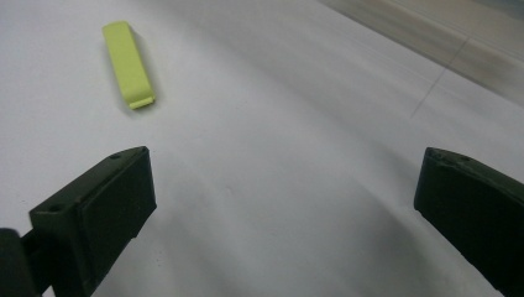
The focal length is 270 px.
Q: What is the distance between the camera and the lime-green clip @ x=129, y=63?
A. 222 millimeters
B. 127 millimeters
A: B.
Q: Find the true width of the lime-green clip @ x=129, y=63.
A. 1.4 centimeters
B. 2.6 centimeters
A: A.
